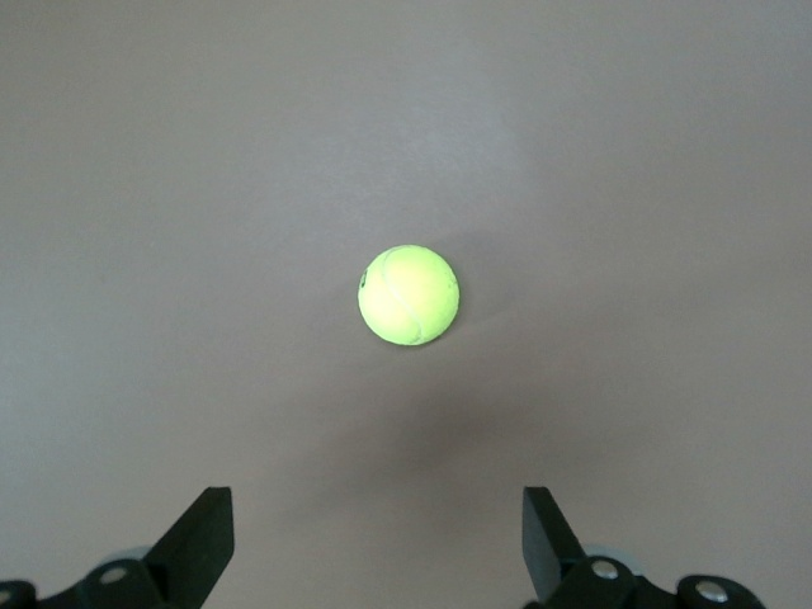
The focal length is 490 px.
The end effector points straight at the tennis ball after shifting 0.9 cm right and 6.2 cm up.
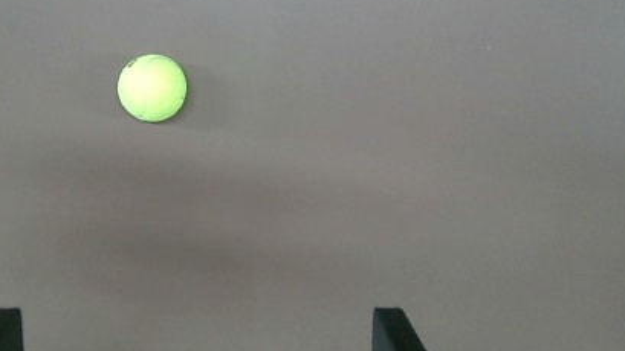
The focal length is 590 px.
The end effector points straight at the tennis ball after shifting 7.0 cm left and 3.5 cm up.
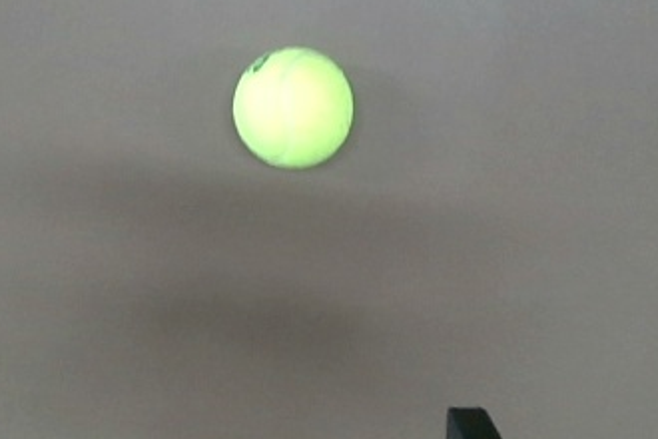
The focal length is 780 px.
The end effector points straight at the tennis ball after shifting 2.2 cm right and 5.3 cm up.
